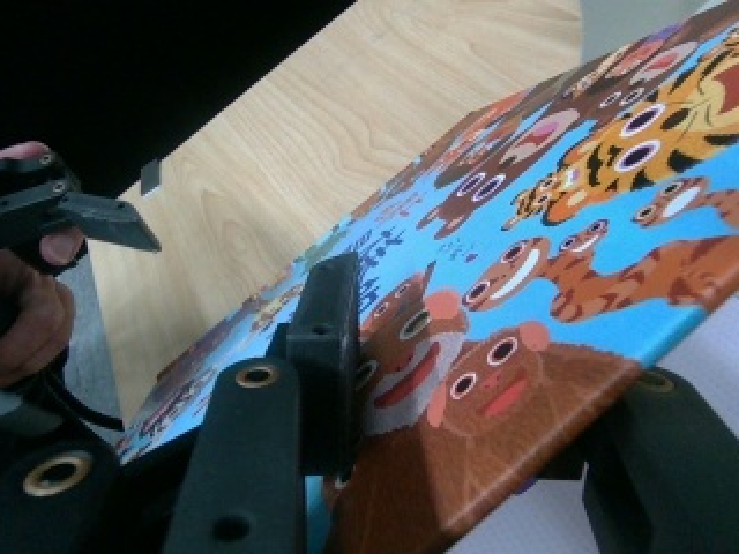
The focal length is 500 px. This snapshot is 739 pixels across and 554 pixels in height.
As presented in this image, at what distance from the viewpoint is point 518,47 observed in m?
0.349

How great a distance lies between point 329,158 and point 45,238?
20.3 cm

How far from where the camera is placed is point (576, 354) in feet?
0.200

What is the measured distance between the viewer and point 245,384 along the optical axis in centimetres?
7.0

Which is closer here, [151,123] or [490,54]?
[490,54]

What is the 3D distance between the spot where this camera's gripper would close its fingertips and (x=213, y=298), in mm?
263

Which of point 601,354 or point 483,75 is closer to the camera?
point 601,354

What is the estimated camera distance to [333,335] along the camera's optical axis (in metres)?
0.078

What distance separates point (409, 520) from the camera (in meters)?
0.061

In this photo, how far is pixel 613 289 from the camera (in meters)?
0.064

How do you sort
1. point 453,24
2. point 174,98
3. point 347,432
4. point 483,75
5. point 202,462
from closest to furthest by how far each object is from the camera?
point 202,462 → point 347,432 → point 483,75 → point 453,24 → point 174,98

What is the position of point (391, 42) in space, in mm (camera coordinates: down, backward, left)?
(-200, -426, -19)

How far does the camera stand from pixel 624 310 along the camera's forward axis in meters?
0.060

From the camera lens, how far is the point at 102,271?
0.430 m

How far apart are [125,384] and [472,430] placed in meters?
0.332

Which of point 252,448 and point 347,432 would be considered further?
point 347,432

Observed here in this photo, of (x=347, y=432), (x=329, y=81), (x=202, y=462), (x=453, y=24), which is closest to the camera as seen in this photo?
(x=202, y=462)

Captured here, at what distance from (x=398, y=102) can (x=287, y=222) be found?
12.3 centimetres

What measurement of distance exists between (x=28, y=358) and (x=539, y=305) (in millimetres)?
280

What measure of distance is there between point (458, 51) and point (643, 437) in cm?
37.1

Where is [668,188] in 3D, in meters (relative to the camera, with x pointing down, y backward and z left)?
(-0.013, -0.072, -0.043)

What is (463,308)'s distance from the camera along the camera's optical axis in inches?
3.54

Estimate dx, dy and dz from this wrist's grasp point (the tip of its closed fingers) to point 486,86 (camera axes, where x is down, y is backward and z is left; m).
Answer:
(-0.137, -0.229, -0.070)

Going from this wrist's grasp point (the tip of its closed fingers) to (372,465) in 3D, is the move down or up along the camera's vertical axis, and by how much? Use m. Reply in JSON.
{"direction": "down", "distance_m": 0.022}

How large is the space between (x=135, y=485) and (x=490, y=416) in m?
0.045

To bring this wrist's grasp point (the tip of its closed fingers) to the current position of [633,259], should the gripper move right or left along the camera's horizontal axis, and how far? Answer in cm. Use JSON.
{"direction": "right", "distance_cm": 2.5}

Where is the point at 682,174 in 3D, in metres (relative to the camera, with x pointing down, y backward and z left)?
(-0.015, -0.072, -0.045)
